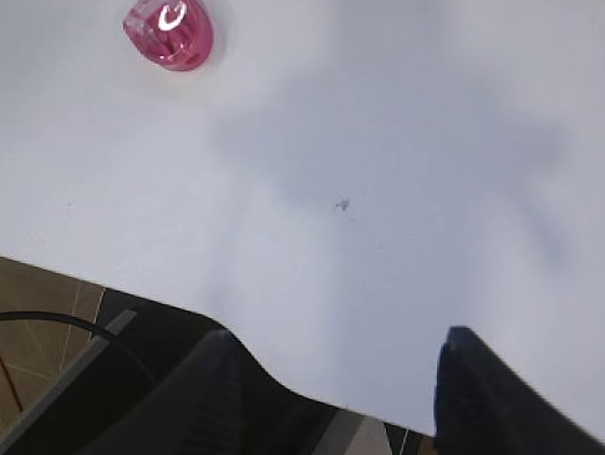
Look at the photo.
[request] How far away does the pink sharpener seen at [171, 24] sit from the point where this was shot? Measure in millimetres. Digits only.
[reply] 298
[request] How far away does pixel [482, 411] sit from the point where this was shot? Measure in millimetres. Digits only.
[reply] 89
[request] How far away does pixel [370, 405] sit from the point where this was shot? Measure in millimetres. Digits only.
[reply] 299
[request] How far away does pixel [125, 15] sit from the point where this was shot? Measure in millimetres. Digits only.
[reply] 326
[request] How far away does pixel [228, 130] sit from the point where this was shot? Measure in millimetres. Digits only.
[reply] 314
